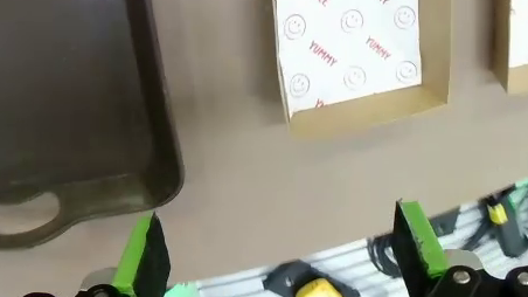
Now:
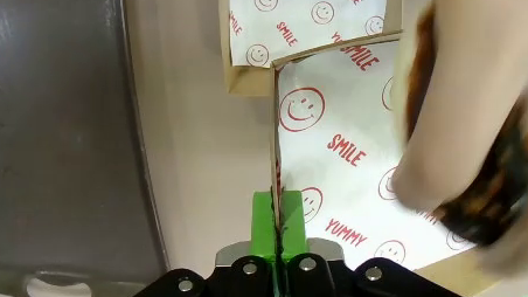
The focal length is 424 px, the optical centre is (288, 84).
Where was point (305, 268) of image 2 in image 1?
on the gripper
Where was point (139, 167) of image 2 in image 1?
out of view
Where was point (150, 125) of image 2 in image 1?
out of view
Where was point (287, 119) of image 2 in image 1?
moved
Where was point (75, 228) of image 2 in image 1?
[33, 96]
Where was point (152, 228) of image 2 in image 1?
[142, 74]
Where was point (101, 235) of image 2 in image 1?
[69, 100]
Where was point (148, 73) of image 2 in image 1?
out of view
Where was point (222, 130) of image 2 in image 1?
out of view
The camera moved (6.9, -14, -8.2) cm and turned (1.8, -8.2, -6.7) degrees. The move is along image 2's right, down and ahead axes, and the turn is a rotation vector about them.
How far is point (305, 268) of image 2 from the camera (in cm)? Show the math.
Same point in image 1: it moves with the camera, so can't triangulate
Estimated depth ≈ 9.8 cm
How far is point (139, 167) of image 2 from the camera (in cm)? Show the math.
Same point in image 1: out of view, so can't triangulate
Estimated depth ≈ 34.6 cm
